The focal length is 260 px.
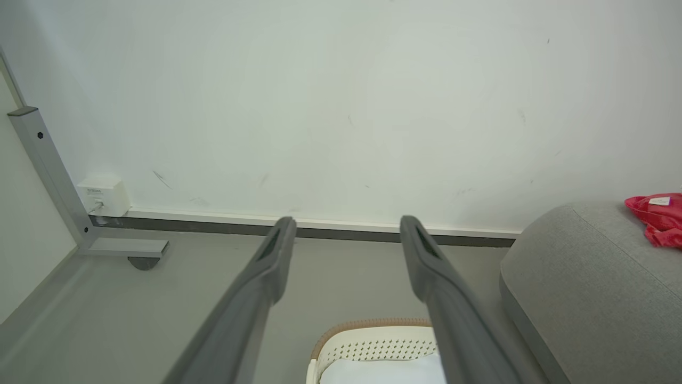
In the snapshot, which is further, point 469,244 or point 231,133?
point 469,244

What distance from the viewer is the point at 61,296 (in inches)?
21.48

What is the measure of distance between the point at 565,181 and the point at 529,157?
0.566 ft

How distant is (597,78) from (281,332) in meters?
0.95

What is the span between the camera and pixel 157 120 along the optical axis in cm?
58.9

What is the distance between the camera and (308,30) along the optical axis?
0.51 metres

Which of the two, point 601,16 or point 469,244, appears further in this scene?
point 469,244

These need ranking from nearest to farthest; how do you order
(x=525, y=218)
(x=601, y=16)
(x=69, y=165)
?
1. (x=601, y=16)
2. (x=69, y=165)
3. (x=525, y=218)

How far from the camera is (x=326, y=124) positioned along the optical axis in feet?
2.04

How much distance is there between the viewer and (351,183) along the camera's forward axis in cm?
72.0

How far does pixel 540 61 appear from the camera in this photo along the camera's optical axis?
57.0 centimetres

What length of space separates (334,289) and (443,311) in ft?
2.07

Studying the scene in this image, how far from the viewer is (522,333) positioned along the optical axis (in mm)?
579

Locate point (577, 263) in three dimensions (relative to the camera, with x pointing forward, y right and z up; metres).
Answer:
(0.454, 0.424, -0.108)

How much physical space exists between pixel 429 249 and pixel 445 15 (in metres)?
0.61

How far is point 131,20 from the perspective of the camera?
0.48 m

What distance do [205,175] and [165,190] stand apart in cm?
12.6

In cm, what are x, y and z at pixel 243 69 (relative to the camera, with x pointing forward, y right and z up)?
(54.5, -21.0, 28.6)

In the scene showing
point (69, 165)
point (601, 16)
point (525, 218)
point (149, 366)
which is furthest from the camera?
point (525, 218)

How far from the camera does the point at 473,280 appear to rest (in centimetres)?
75.4

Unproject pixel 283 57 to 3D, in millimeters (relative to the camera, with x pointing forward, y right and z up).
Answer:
(538, -124, 307)

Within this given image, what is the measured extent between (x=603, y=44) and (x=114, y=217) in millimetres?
1279
